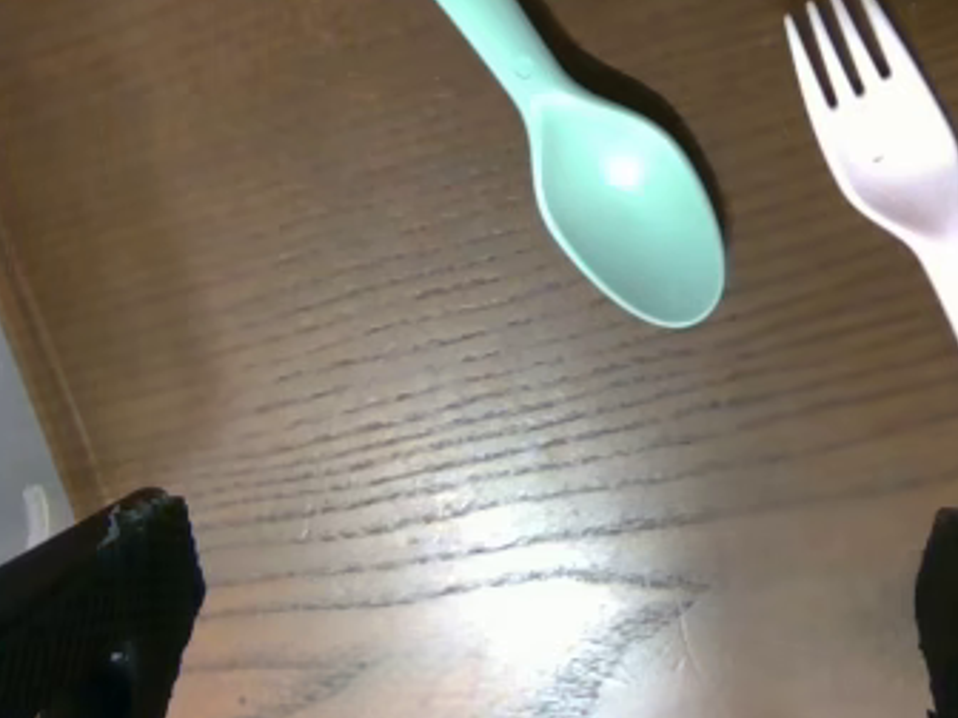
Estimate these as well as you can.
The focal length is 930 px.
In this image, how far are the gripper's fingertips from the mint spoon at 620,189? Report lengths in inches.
4.5 in
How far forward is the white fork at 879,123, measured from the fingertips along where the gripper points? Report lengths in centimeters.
11.7 cm
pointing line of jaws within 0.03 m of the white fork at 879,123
no
